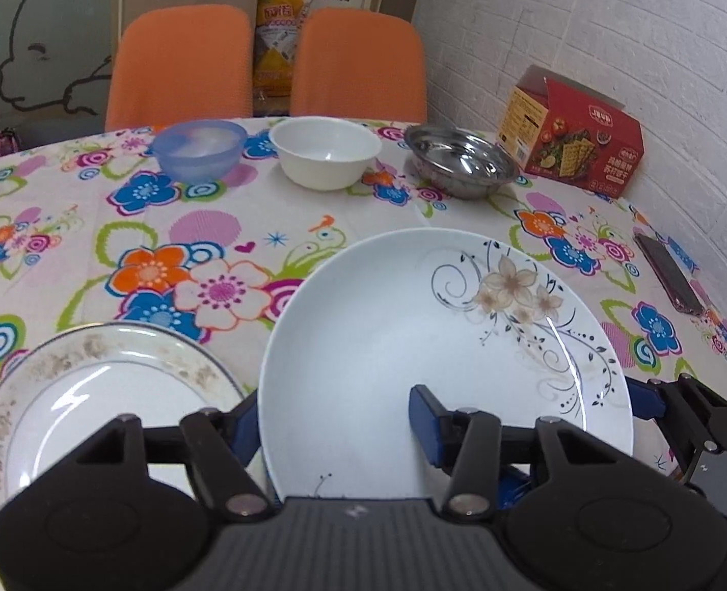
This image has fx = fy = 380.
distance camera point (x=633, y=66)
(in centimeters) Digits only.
47.9
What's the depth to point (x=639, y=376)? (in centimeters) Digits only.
28.1
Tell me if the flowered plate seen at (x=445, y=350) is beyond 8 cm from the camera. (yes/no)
Yes.
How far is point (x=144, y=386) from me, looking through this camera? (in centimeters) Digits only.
18.6
